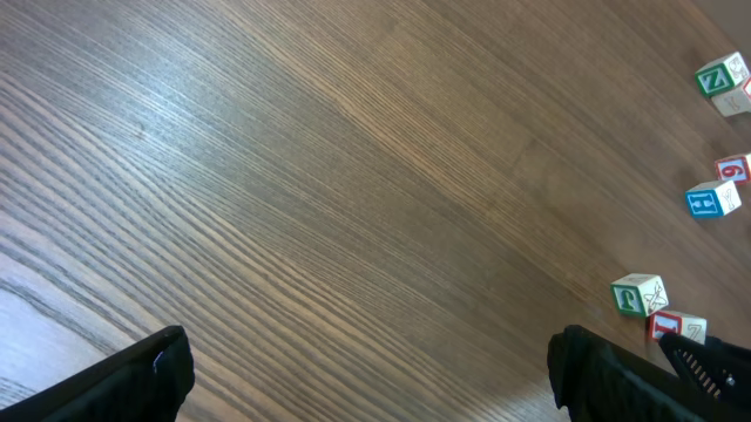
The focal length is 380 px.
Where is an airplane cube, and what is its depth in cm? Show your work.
Pixel: (640, 294)
Endpoints: (632, 273), (646, 316)
Apparent size = √((646 − 632)² + (316 − 273)²) = 45 px
Actual size ≈ 4.0 cm
Depth = focal length × actual size / apparent size = 380 × 4.0 / 45 = 33.8 cm
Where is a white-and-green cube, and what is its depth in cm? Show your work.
Pixel: (723, 74)
Endpoints: (714, 60), (729, 89)
Apparent size = √((729 − 714)² + (89 − 60)²) = 33 px
Actual size ≈ 3.6 cm
Depth = focal length × actual size / apparent size = 380 × 3.6 / 33 = 41.5 cm
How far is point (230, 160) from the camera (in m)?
0.282
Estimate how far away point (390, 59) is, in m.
0.327
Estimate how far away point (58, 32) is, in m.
0.258
